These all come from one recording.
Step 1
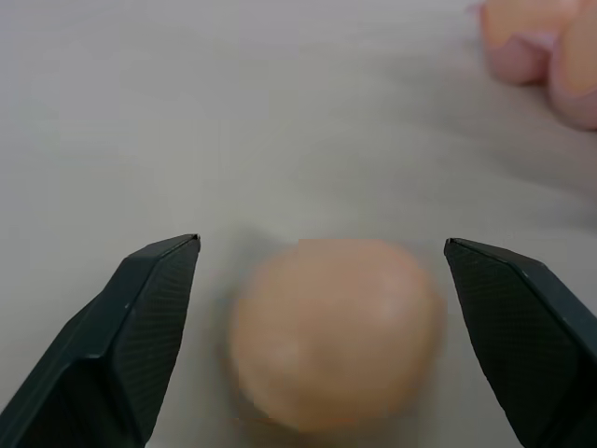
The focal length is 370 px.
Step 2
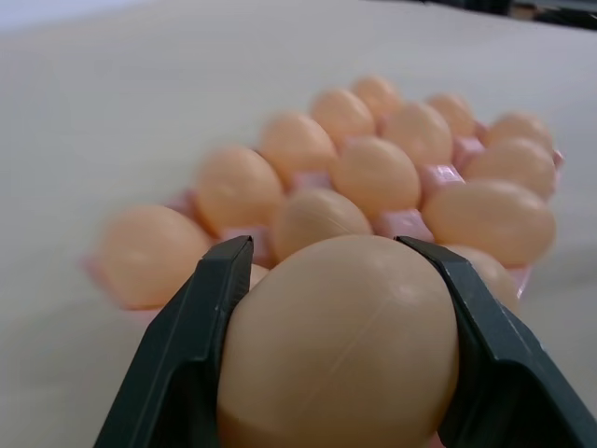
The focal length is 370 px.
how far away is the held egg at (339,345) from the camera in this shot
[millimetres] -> 59 mm
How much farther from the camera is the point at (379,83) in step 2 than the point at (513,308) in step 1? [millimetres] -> 158 mm
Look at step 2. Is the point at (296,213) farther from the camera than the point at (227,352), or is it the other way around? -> the point at (296,213)
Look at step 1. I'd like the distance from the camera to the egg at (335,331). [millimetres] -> 78 mm
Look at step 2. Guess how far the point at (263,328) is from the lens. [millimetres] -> 63 mm
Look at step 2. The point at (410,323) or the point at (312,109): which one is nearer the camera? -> the point at (410,323)
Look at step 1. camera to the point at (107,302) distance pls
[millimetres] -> 63 mm
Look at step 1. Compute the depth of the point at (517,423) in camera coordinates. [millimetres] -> 70 mm
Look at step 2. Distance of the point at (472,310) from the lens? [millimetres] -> 65 mm
